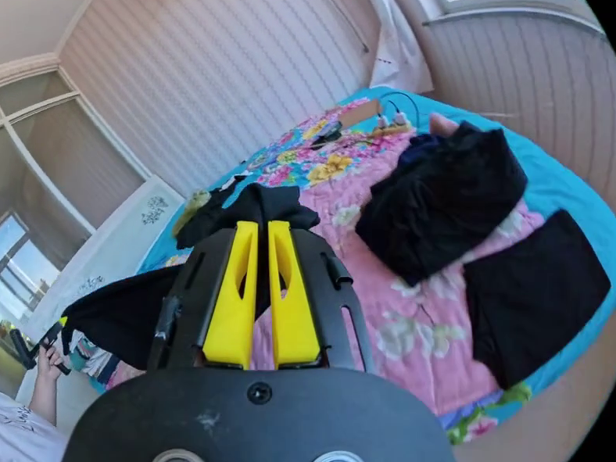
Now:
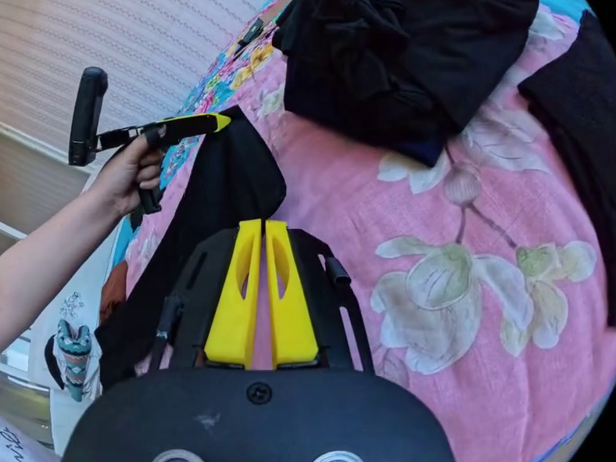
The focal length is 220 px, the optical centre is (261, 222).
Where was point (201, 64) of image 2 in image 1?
[276, 130]
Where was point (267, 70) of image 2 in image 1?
[343, 185]
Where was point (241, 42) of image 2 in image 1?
[320, 136]
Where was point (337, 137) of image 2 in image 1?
[378, 260]
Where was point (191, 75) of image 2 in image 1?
[266, 136]
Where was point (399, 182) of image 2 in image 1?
[398, 291]
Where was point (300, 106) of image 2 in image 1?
[364, 234]
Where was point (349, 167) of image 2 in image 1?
[379, 277]
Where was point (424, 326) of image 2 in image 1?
[394, 346]
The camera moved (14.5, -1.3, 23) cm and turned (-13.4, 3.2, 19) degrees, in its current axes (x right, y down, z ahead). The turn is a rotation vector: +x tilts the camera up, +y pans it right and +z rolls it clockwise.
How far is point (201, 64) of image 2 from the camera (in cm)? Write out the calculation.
Same point in image 1: (276, 130)
Lens distortion: too large to triangulate
Depth ≈ 132.7 cm
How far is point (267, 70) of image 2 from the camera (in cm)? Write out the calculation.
Same point in image 1: (343, 185)
Lens distortion: too large to triangulate
Depth ≈ 45.3 cm
